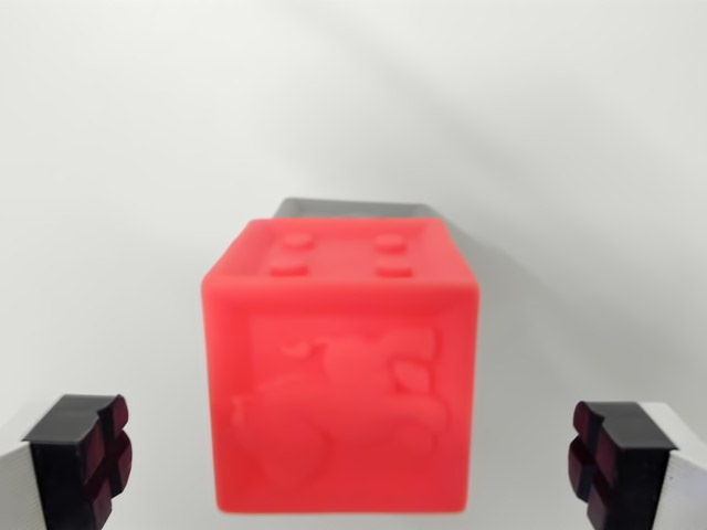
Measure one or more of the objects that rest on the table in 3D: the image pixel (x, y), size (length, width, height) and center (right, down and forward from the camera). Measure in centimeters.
- red toy block: [340, 351]; [5.3, 5.2, 10.8]; [-0.2, 1.2, 16.3] cm

